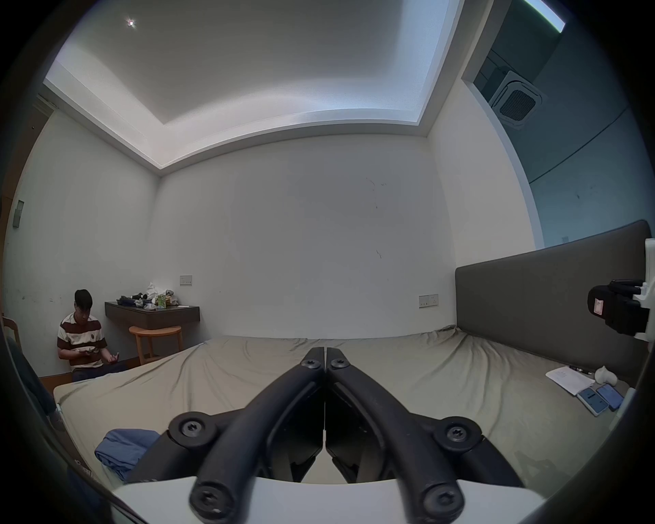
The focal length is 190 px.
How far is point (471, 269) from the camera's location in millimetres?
1132

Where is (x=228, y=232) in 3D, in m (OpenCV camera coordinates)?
(-0.912, -0.282, 1.613)

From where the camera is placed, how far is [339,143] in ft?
5.408

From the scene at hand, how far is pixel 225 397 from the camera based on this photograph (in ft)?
1.810

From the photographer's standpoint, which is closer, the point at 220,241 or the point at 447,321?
the point at 447,321

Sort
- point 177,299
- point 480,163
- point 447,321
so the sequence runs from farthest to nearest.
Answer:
point 177,299
point 447,321
point 480,163

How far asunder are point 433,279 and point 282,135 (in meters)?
1.938

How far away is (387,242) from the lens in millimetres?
1498

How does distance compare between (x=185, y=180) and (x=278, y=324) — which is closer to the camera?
(x=278, y=324)

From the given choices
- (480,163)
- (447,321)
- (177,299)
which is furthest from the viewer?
(177,299)

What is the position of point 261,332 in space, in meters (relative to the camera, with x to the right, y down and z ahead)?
(-0.552, 0.575, 1.483)

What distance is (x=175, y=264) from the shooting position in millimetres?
1624

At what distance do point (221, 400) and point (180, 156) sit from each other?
2685 millimetres

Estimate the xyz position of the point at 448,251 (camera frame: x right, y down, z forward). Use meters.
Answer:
(1.021, -0.100, 1.447)

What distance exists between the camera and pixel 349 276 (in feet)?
4.881

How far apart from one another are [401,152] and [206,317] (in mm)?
2412

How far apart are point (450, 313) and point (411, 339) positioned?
46.6cm

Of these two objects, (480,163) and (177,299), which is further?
(177,299)

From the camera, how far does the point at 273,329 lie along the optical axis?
58.23 inches

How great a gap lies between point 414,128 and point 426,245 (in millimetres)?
1201

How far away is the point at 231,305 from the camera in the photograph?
152.9cm

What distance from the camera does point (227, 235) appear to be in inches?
63.35

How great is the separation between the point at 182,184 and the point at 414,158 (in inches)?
101.19
